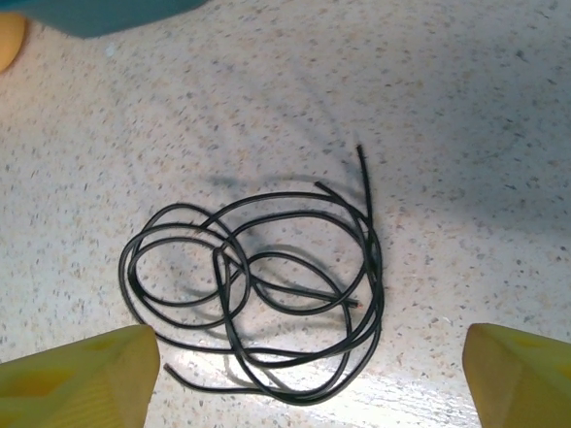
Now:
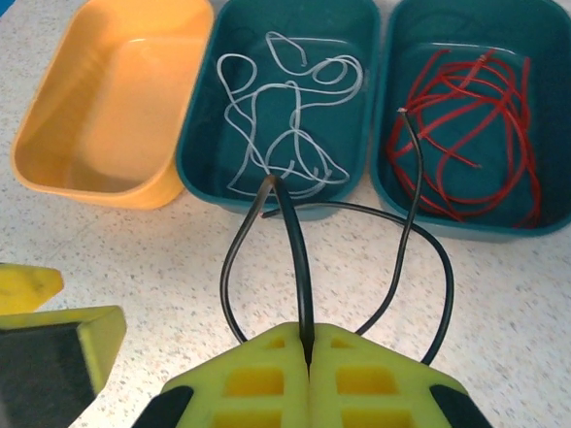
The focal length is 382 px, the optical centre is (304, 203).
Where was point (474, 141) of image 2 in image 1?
out of view
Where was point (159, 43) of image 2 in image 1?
out of view
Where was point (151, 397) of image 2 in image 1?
[69, 296]
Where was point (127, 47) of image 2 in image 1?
out of view
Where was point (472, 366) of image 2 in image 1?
[465, 135]
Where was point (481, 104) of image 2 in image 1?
out of view
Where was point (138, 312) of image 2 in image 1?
[26, 206]
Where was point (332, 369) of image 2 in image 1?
on the gripper
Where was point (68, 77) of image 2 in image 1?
out of view
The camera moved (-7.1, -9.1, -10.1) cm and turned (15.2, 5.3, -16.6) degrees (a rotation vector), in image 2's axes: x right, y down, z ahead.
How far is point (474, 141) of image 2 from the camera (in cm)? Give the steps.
In image 1: out of view, so can't triangulate
Depth: about 37.0 cm
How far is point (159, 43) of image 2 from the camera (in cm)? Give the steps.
In image 1: out of view, so can't triangulate
Depth: about 45.8 cm
